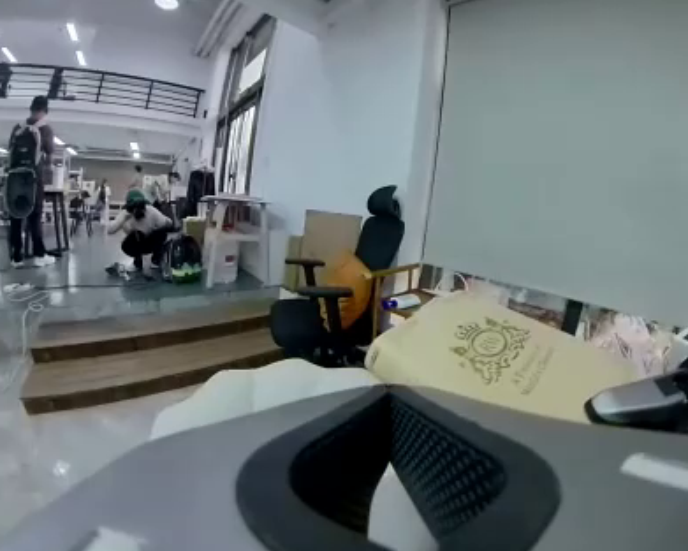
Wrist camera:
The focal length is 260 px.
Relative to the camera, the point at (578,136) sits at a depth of 0.83 metres.
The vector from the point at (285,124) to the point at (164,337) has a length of 2.11 metres.
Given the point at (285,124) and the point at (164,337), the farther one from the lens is the point at (285,124).
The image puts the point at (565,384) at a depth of 0.18 metres.
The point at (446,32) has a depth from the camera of 1.23 metres.
